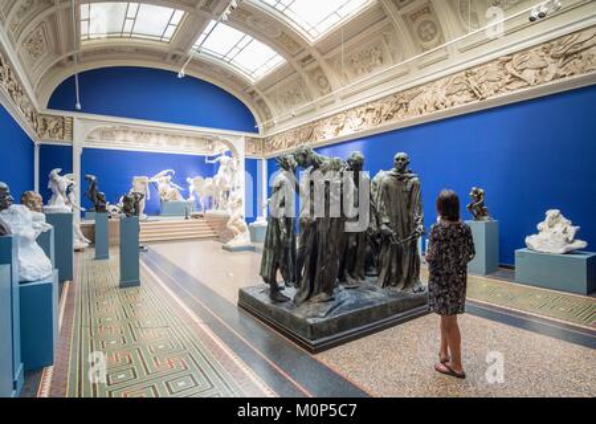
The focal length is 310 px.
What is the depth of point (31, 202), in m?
4.31
